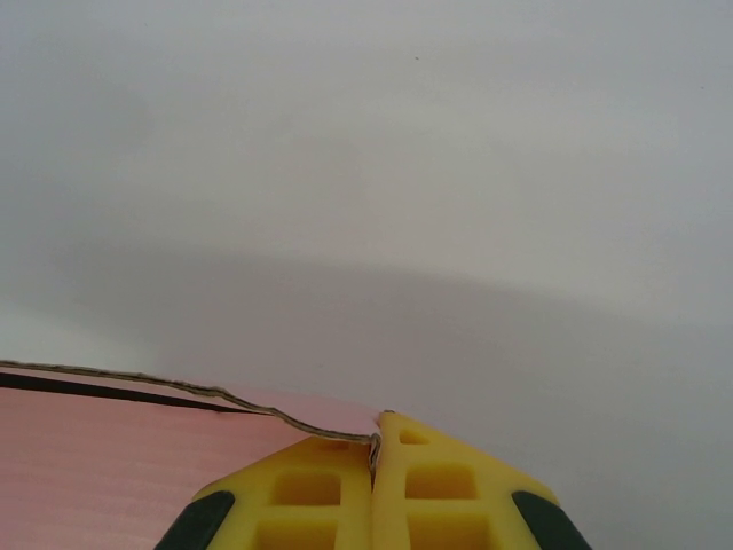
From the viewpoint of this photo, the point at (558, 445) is 18.4cm away.
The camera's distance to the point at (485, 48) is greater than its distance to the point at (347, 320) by 8.0cm.
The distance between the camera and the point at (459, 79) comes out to 29.6cm.
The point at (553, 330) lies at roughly 20.7cm from the camera.
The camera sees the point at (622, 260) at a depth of 21.8cm.
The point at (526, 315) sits 21.3cm from the camera.
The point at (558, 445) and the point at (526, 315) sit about 5.9cm from each other.
